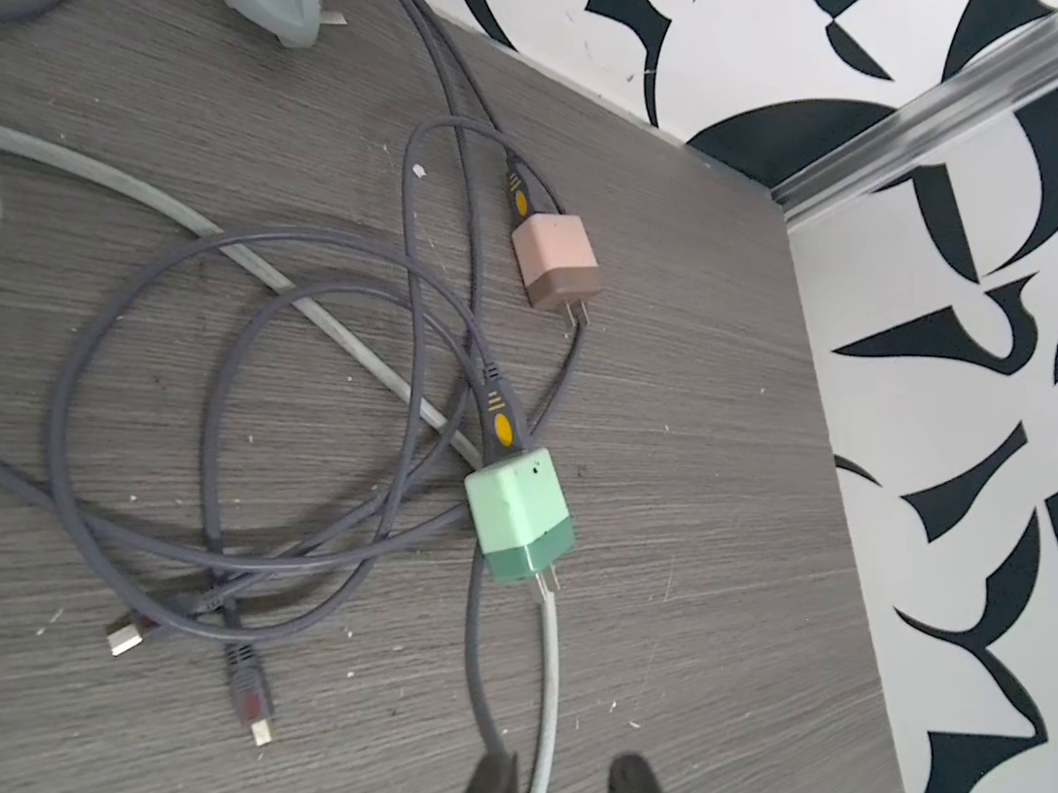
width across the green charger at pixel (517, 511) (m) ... 0.042
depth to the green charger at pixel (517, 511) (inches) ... 11.0
